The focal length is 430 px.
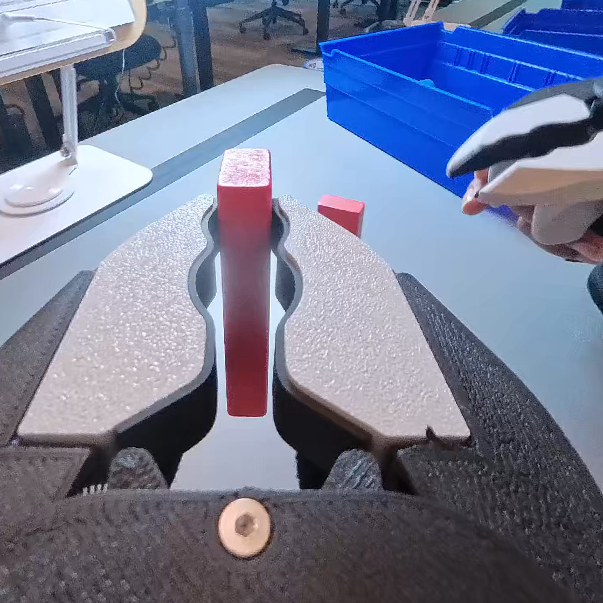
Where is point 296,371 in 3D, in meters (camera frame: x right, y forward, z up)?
(-0.002, 0.077, -0.011)

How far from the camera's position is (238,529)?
5.7 cm

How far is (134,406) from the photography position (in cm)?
6.8

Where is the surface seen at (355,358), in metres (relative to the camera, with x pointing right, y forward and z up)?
(0.009, 0.080, -0.009)

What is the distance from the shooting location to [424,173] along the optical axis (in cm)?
49.0

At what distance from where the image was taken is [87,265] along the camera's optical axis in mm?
371

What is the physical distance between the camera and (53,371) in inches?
2.79

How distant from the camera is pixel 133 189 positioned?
45.5 cm

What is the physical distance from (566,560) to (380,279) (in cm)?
5.2

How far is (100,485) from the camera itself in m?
0.065

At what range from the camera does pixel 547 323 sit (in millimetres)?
346

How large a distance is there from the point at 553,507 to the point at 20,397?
3.01 inches

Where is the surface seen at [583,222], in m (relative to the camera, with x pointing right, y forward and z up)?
(0.144, 0.243, 0.044)

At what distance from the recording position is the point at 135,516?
0.053 meters
